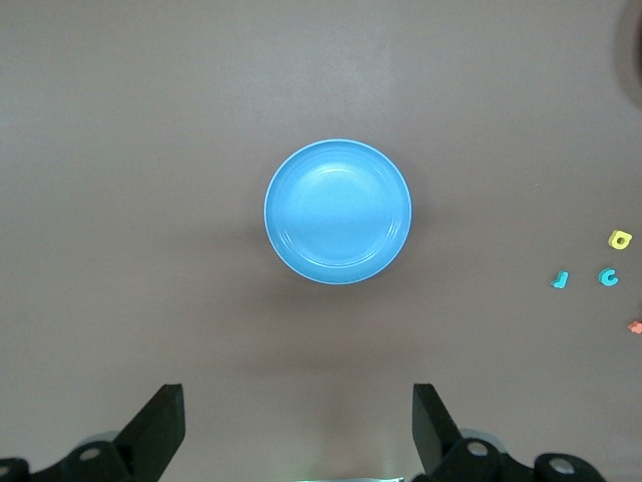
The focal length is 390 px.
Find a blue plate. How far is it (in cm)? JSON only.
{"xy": [337, 213], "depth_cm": 53.8}
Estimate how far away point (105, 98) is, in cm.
50.4
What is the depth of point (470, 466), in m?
0.097
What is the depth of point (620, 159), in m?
0.525
